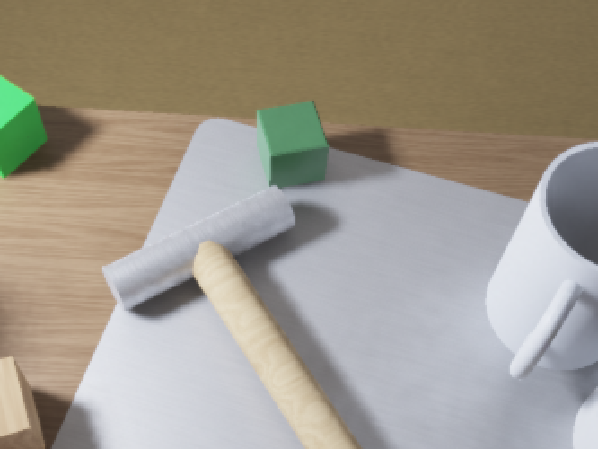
> How far is the spot at pixel (223, 81) from where the picture was taken?
[a] 32 inches
[b] 108 inches
[c] 199 inches
[d] 59 inches
[d] 59 inches
> What's the range from the camera to the cube seen at (291, 144)?
[a] 82 inches
[b] 41 inches
[c] 20 inches
[c] 20 inches
> between the spot at pixel (536, 322) and the spot at pixel (496, 241) which is further from camera
[a] the spot at pixel (536, 322)
[b] the spot at pixel (496, 241)
[b] the spot at pixel (496, 241)
> Give an estimate of the distance between the spot at pixel (223, 81) and the cube seen at (291, 144).
[a] 69 inches
[b] 40 inches
[b] 40 inches
